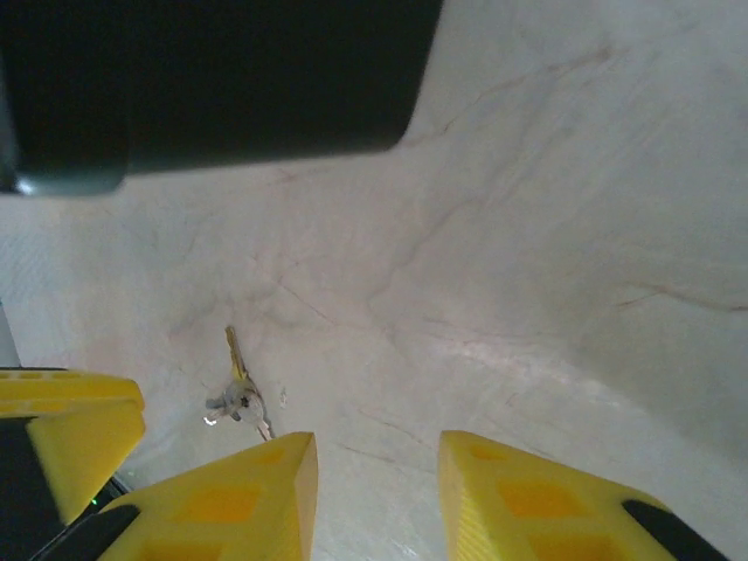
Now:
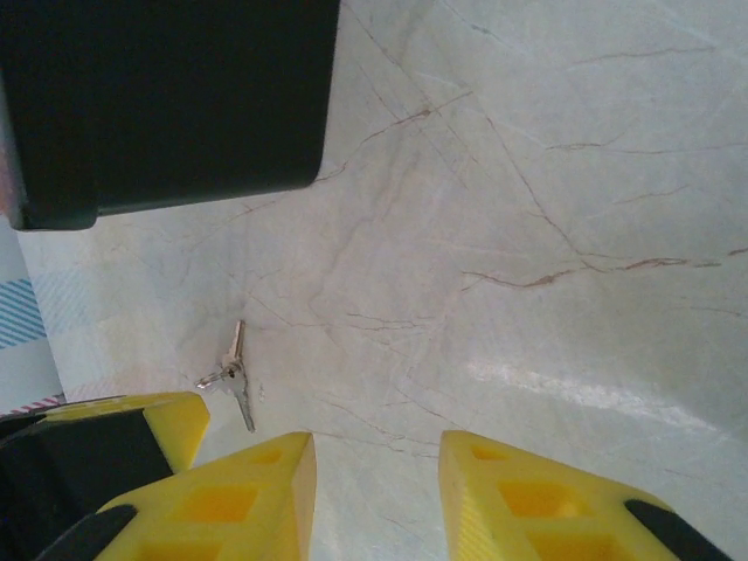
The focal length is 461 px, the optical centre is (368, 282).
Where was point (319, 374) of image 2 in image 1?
[371, 386]
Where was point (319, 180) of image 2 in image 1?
[404, 144]
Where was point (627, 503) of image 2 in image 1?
on the gripper
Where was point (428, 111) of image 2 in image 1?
[607, 53]
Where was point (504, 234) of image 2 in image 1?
[710, 235]
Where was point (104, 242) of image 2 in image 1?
[80, 205]
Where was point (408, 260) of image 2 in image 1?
[535, 258]
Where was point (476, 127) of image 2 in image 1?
[693, 80]
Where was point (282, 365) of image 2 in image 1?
[316, 369]
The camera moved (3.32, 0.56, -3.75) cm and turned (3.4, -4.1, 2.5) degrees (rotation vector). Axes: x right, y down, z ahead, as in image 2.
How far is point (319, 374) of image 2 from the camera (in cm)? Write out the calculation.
In image 1: (371, 386)
Lens distortion: small
With the camera's turn undone = (371, 386) rotated by (-3.4, 4.1, -2.5) degrees = (410, 415)
Disparity in x = 410 - 319 = 91 px
Pixels from centre = 410 - 368 = 42 px
Depth = (focal length * move right - pixels from centre * move ahead) / disparity = (461 * 3.32 - 42 * (-3.75)) / 91 = (1530.52 - (-157.5)) / 91 = 1688.02 / 91 = 18.5 cm
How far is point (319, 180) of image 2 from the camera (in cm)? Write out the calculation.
In image 1: (404, 144)
Lens distortion: small
With the camera's turn undone = (404, 144) rotated by (-3.4, 4.1, -2.5) degrees = (431, 170)
Disparity in x = 431 - 319 = 112 px
Pixels from centre = 431 - 368 = 63 px
Depth = (focal length * move right - pixels from centre * move ahead) / disparity = (461 * 3.32 - 63 * (-3.75)) / 112 = (1530.52 - (-236.25)) / 112 = 1766.77 / 112 = 15.8 cm
